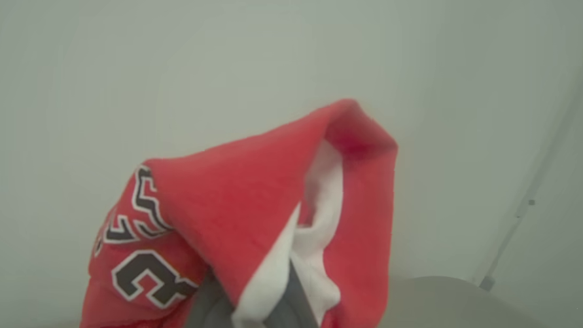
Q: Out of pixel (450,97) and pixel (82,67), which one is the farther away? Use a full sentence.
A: In terms of distance to the camera, between pixel (450,97) and pixel (82,67) the larger belongs to pixel (450,97).
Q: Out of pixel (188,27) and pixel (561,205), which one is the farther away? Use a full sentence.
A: In terms of distance to the camera, between pixel (188,27) and pixel (561,205) the larger belongs to pixel (561,205).
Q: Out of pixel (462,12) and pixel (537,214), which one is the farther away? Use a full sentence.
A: In terms of distance to the camera, between pixel (462,12) and pixel (537,214) the larger belongs to pixel (537,214).
